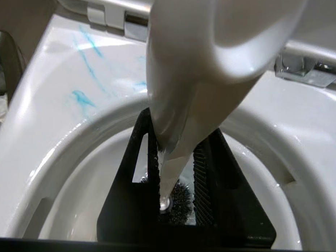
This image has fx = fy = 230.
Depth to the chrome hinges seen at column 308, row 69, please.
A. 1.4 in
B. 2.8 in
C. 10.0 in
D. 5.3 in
C
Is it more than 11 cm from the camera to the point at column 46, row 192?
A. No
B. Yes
B
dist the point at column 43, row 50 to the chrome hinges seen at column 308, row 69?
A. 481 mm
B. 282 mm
B
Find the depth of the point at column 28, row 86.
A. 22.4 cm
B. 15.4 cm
A
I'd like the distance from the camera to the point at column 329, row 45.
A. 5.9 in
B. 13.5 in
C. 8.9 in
C
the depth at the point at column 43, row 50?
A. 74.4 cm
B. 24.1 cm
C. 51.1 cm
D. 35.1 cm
B
